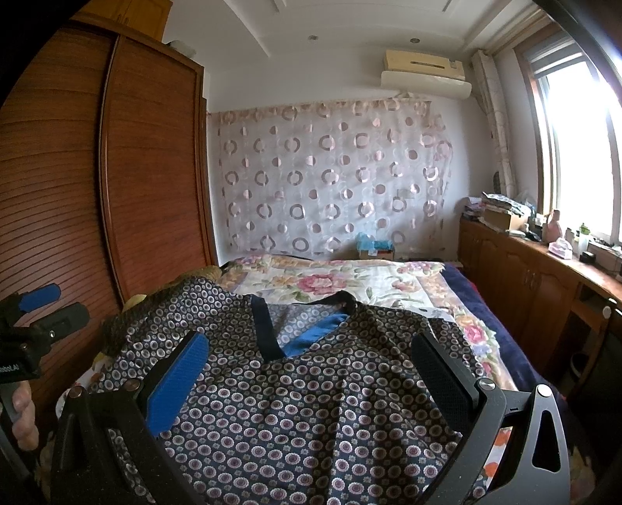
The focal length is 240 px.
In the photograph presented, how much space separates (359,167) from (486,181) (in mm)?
1228

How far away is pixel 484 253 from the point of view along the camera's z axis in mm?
1509

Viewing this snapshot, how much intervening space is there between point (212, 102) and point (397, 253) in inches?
91.51

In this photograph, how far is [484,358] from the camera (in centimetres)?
59.6

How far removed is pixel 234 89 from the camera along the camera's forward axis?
75.55 inches

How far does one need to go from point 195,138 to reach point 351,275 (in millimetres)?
1213

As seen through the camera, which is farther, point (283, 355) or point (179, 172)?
point (179, 172)

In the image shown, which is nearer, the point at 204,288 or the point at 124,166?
the point at 204,288

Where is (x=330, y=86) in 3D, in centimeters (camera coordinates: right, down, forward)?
(17.1, -148.8, 179.7)

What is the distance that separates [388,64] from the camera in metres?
1.493

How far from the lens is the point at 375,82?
5.630 feet

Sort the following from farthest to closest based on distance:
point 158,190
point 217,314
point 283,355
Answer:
point 158,190 → point 217,314 → point 283,355

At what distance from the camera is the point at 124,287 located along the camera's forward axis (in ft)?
2.478

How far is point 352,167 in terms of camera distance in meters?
1.977

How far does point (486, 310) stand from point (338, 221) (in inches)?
57.82

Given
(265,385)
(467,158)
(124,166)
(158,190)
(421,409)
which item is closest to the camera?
(421,409)

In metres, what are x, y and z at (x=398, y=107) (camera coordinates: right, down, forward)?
(0.750, -1.271, 1.743)

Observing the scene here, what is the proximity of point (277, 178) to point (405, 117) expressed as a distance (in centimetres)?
127.0

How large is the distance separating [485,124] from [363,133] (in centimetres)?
121.8

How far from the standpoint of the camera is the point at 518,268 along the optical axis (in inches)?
42.78

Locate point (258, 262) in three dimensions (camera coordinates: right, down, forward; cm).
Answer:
(-32.3, 5.9, 149.3)

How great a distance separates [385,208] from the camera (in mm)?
2033

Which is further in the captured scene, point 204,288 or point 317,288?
point 317,288
